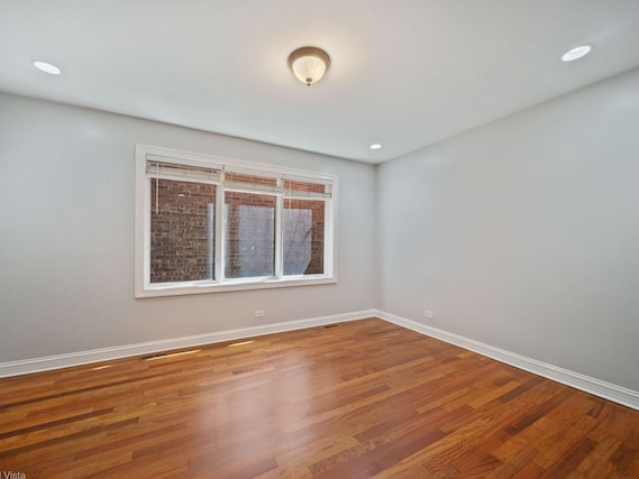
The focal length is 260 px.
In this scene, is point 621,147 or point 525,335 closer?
point 621,147

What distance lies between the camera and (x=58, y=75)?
223 centimetres

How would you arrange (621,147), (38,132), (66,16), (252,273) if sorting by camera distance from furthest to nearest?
(252,273) → (38,132) → (621,147) → (66,16)

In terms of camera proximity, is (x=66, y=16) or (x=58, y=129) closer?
(x=66, y=16)

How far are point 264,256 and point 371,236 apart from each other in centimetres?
187

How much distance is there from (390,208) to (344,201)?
76cm

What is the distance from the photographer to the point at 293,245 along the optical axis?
407 centimetres

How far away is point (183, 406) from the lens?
204cm

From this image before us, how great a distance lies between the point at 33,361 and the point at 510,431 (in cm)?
412

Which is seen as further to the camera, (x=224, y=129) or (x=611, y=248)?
(x=224, y=129)

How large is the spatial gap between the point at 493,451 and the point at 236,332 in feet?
9.22

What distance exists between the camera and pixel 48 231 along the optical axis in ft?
8.56

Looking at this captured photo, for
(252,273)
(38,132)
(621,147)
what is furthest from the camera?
(252,273)

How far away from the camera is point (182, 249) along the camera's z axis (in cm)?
331

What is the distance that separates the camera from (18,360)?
2518mm

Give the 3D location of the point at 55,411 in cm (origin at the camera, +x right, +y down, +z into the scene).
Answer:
(-197, 128, 199)

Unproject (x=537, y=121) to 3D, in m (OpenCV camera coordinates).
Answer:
(2.16, -1.17, 2.61)

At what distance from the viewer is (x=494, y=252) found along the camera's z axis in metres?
2.95

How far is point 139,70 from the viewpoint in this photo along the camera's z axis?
2140mm

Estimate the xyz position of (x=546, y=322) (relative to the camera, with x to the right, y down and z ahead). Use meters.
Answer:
(2.18, 0.80, 2.53)

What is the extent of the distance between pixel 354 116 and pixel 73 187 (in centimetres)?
299

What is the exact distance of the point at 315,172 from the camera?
4.06 metres

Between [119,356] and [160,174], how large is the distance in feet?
6.73
